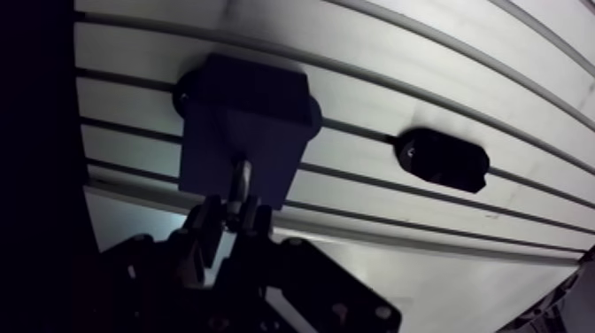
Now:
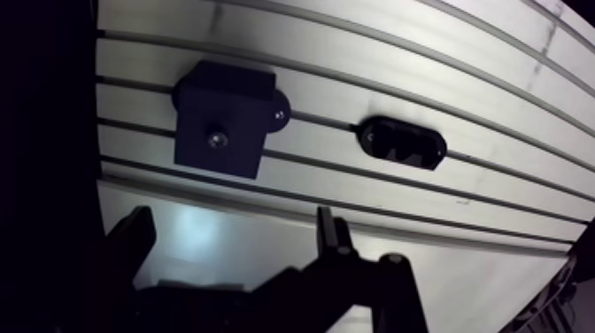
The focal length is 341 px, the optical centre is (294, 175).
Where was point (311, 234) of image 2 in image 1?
[329, 248]
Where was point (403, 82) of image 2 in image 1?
[455, 93]
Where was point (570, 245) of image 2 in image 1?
[582, 254]
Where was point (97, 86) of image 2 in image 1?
[78, 80]
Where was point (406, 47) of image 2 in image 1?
[464, 51]
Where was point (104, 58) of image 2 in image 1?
[84, 46]
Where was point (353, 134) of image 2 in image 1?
[391, 146]
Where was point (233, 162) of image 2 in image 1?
[252, 191]
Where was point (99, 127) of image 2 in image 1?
[83, 127]
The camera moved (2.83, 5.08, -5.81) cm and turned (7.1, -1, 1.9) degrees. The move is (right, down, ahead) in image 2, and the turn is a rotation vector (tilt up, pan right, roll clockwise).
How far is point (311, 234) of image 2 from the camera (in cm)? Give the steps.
Same point in image 1: (329, 248)
Lens distortion: small
With the camera's turn undone = (329, 248) rotated by (-7.1, 1, -1.9) degrees = (340, 292)
Parallax in y = 292 - 234 = 58 px
Pixels from centre = 292 - 175 = 117 px
Depth = (focal length * move down - pixels from centre * move ahead) / parallax = (341 * 5.08 - 117 * (-5.81)) / 58 = (1732.28 - (-679.77)) / 58 = 2412.05 / 58 = 41.6 cm
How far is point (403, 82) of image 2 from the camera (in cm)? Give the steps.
Same point in image 1: (455, 93)
Lens distortion: too large to triangulate
Depth by eye ~ 31.7 cm
